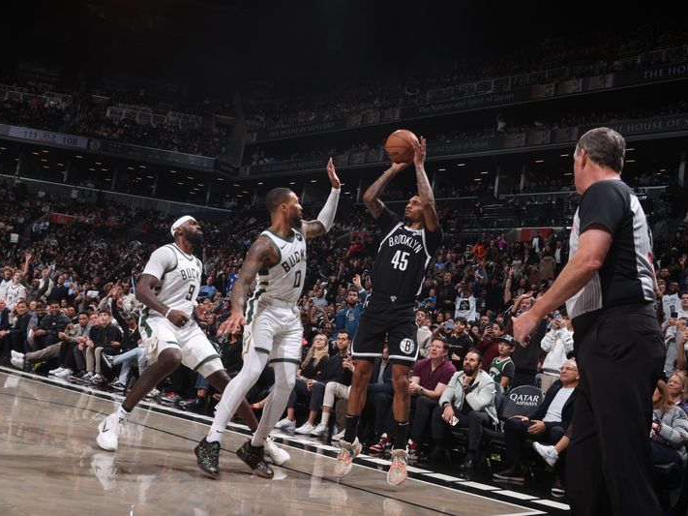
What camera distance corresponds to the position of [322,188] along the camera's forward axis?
1530 inches

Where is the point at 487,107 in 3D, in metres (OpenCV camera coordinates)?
(6.56, -6.87, 30.63)

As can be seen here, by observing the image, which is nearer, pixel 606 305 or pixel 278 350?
pixel 606 305

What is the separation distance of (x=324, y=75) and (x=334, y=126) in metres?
9.59

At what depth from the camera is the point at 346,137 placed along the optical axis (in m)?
38.6

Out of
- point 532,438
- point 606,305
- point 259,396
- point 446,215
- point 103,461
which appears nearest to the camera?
point 606,305

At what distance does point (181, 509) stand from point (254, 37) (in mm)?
46906

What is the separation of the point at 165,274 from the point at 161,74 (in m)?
46.7

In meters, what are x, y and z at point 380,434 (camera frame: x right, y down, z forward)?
(0.42, 2.00, 7.61)

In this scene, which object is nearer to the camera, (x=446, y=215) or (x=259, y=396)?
(x=259, y=396)

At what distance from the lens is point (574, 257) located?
8.60ft

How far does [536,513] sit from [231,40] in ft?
155

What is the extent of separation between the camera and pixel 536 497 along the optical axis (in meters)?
5.38

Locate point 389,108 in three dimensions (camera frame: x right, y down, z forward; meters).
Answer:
(2.36, -7.74, 34.75)

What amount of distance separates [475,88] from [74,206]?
2273 cm

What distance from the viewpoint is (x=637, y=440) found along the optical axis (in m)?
2.46

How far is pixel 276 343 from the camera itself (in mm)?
4961

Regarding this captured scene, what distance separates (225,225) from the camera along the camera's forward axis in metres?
35.7

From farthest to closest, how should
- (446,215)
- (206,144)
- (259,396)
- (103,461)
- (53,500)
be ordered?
(206,144) → (446,215) → (259,396) → (103,461) → (53,500)

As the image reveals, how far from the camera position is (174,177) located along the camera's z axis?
43.2 m

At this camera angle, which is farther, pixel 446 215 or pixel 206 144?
pixel 206 144

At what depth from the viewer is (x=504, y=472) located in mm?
6302

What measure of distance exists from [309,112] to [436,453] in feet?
116
